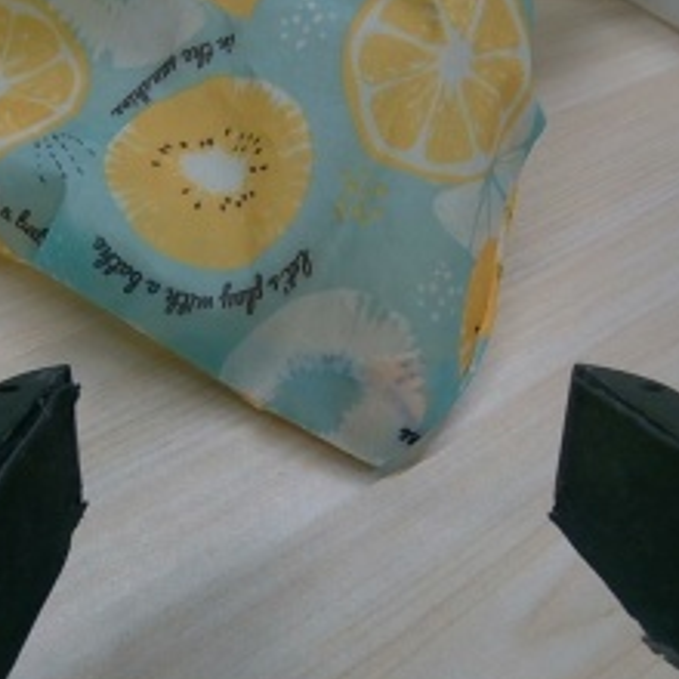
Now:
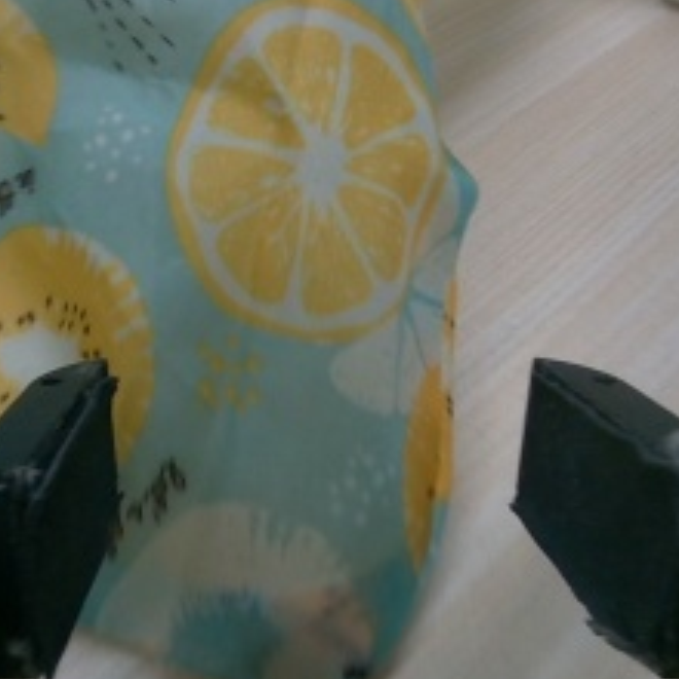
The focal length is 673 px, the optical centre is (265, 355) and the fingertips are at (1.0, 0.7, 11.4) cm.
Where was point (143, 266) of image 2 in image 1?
[314, 108]
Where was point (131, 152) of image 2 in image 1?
[318, 29]
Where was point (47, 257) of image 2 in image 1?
[233, 100]
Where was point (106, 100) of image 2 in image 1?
out of view
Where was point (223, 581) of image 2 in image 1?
[327, 346]
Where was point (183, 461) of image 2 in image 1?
[314, 253]
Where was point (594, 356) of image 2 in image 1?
[603, 284]
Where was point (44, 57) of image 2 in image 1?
out of view
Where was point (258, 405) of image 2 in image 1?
[377, 220]
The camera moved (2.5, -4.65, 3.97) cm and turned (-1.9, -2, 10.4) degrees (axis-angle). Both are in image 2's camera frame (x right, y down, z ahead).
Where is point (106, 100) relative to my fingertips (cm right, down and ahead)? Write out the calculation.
Match in image 1: out of view, so can't triangulate
Depth ≈ 12.8 cm
Right of the camera = (x - centre x) × depth / focal length = (106 - 265) × 12.8 / 673 = -3.0 cm
Down from the camera = (y - centre y) × depth / focal length = (100 - 355) × 12.8 / 673 = -4.8 cm
Offset = (right, down, depth) - fingertips = (-3.0, -4.8, 12.8) - (1.0, 0.7, 11.4) = (-4.0, -5.5, 1.4) cm
Would the fingertips close on that exact spot? no
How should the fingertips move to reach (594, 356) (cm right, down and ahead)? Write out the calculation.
Match in image 1: (603, 284)
Lens distortion: small
Without the rotation = (603, 284) rotated by (1.9, 2, -10.4) degrees = (614, 196)
Parallax in y = 196 - 356 = -160 px
Pixels from centre = 196 - 355 = -159 px
Depth = (focal length × move down - pixels from centre × move ahead) / parallax = (673 × (-4.65) - (-159) × 3.97) / (-160) = (-3129.45 - (-631.23)) / (-160) = -2498.22 / (-160) = 15.6 cm
Right of the camera = (x - centre x) × depth / focal length = (594 - 265) × 15.6 / 673 = 7.6 cm
Down from the camera = (y - centre y) × depth / focal length = (356 - 355) × 15.6 / 673 = 0.0 cm
Offset = (right, down, depth) - fingertips = (7.6, 0.0, 15.6) - (1.0, 0.7, 11.4) = (6.6, -0.7, 4.2) cm
Would the fingertips close on that exact spot? no
